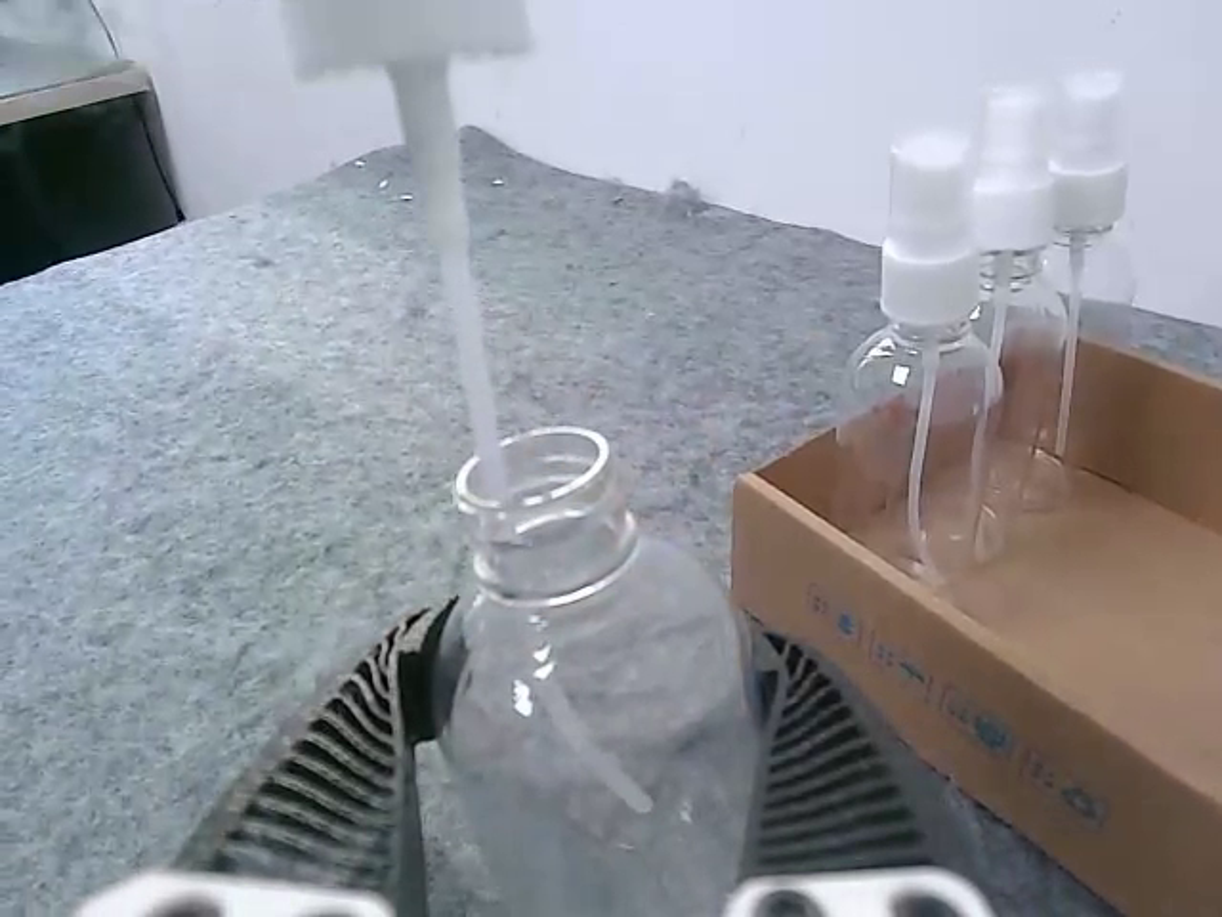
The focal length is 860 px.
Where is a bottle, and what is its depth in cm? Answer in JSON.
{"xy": [600, 717], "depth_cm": 10.8}
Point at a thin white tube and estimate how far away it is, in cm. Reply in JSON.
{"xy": [1075, 237], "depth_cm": 27.4}
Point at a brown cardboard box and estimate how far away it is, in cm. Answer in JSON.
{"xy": [1058, 682], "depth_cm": 19.8}
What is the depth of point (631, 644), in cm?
10.8
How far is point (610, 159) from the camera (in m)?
0.627
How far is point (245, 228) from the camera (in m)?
0.589
